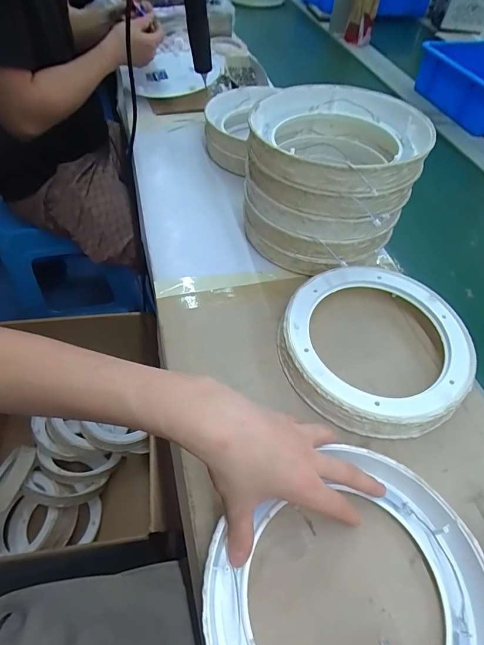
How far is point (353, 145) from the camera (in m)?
0.43
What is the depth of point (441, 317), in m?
0.39
